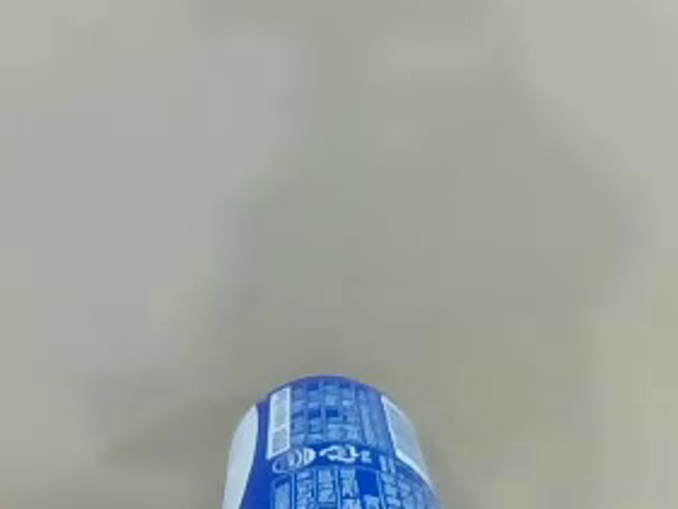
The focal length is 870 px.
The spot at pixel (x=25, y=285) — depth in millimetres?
That's 241 mm.
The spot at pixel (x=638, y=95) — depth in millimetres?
That's 248 mm.
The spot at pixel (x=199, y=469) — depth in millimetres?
That's 252 mm.
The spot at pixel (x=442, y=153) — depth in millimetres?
That's 246 mm.
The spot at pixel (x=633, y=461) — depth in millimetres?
That's 263 mm.
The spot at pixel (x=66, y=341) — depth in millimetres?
That's 244 mm.
